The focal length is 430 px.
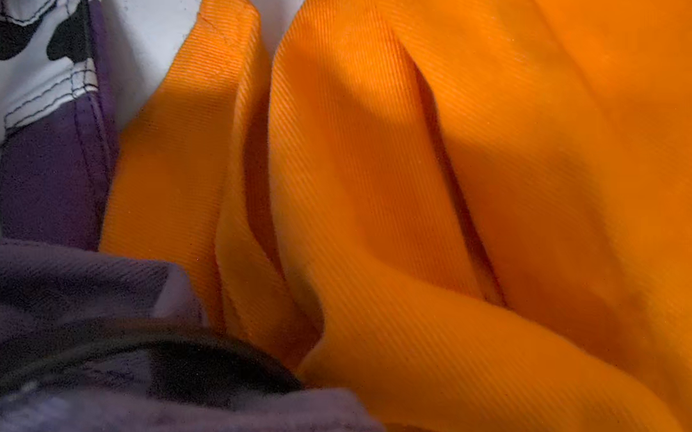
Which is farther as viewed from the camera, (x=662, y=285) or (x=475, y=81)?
(x=475, y=81)

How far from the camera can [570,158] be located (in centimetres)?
10.8

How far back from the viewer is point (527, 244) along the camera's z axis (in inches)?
4.64

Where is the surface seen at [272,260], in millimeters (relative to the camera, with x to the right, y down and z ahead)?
(-23, 14, 152)

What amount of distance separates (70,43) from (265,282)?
126mm

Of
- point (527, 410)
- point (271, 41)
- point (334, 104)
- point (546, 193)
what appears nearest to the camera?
point (527, 410)

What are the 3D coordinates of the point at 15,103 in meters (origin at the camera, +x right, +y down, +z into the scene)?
(-0.124, -0.040, 0.195)

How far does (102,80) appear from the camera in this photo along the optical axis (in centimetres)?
19.0

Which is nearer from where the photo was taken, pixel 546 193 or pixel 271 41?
pixel 546 193

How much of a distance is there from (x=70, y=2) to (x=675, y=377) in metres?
0.256

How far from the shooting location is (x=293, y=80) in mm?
148

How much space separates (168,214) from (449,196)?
10.1 cm

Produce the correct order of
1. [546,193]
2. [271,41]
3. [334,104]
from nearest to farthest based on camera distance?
1. [546,193]
2. [334,104]
3. [271,41]

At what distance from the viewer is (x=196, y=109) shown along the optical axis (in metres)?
0.184

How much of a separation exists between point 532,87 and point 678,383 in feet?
0.269

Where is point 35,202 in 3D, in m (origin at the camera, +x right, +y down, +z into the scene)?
(-0.109, -0.004, 0.181)

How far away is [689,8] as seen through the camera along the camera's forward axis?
0.106 metres

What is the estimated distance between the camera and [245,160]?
0.160 m

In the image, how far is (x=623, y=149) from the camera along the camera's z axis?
105 mm

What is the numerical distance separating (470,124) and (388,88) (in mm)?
33

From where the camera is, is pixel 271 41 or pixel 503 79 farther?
pixel 271 41

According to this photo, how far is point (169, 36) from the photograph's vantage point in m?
0.207

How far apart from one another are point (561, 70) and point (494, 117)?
0.074ft
